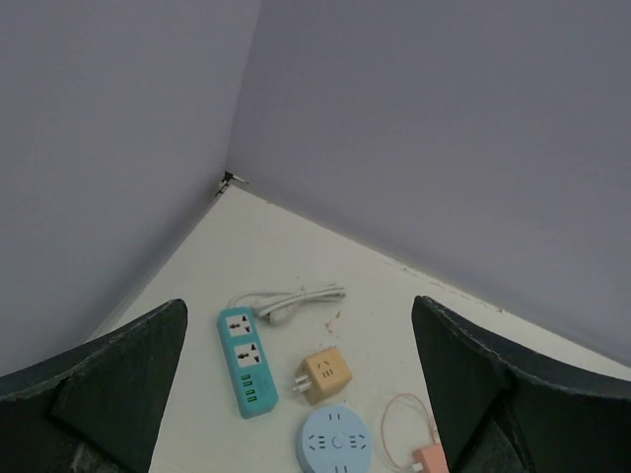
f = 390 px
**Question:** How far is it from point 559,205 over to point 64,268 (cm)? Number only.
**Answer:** 79.0

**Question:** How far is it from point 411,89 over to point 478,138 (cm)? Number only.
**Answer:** 14.6

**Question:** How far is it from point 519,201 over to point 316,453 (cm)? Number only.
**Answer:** 56.2

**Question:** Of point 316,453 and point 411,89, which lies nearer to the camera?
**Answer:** point 316,453

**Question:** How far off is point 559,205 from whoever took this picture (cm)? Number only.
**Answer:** 70.3

